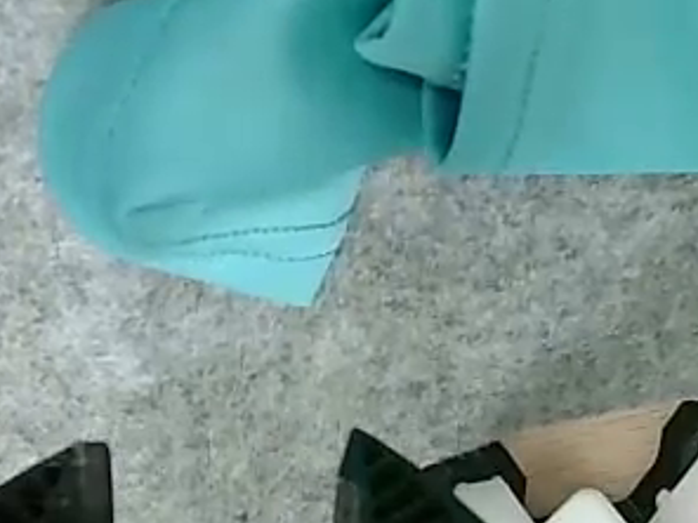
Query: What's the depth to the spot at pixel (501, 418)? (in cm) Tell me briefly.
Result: Roughly 22.3 cm.
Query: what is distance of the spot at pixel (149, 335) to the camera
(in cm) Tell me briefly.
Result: 18.8 cm or so.
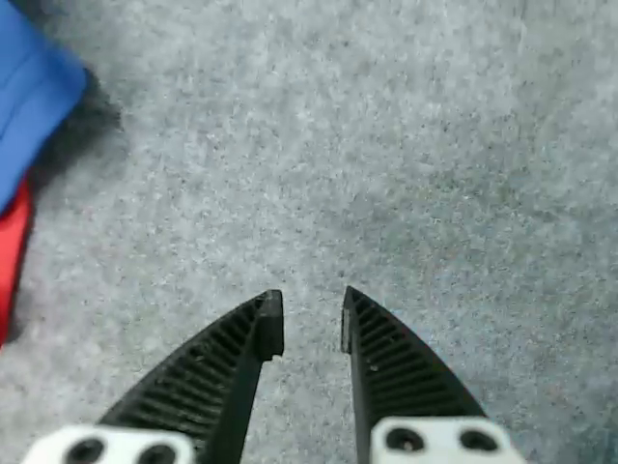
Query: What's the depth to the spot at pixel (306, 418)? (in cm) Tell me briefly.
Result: Roughly 17.6 cm.
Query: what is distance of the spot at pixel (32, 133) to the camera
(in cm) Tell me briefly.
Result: 13.9 cm or so.
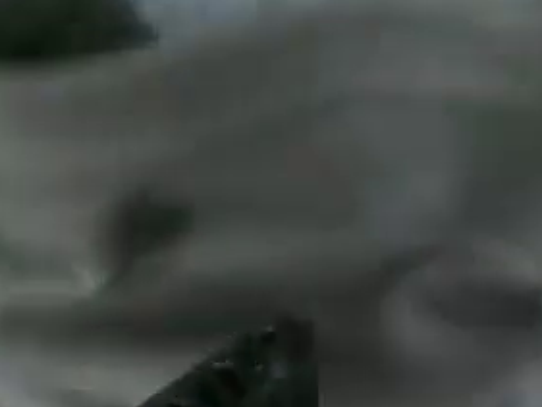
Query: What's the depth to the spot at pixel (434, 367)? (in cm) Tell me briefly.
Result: Roughly 15.5 cm.
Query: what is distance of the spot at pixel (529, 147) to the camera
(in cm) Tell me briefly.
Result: 13.0 cm or so.
